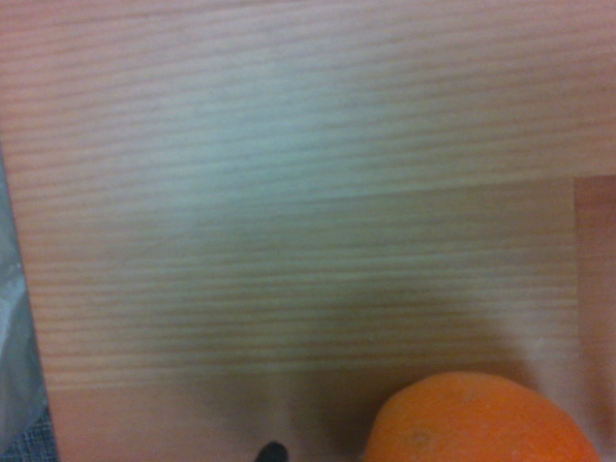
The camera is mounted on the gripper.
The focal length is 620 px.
Estimate the camera's range to point <63, 205>. Reply in plain English.

From the lens, point <63, 205> is about 5.6 inches away.

Guess how far point <112, 251> is from the lens. Reply in plain English.

The scene depth at point <112, 251> is 5.6 inches.

What distance is point <267, 71> from the camera at? Reply in plain English.

The distance from the camera to point <267, 71> is 5.3 inches.

Point <461, 84> — depth? Reply in plain English.

Looking through the camera, point <461, 84> is about 5.2 inches away.

Range to point <520, 180>? Reply in plain English.

From where the picture was taken, point <520, 180> is about 5.2 inches away.

How far does point <63, 205> sit from point <315, 265>? Reply in plain English.

Between point <315, 265> and point <63, 205>, the distance is 2.3 inches.

need distance point <520, 180> to point <461, 84>
Reply in plain English.

Measured in 3D, the distance from point <520, 180> to point <461, 84> is 0.9 inches.

Can you tell how far point <258, 350> is from the camera? Reply in plain English.

Point <258, 350> lies at roughly 5.7 inches from the camera.

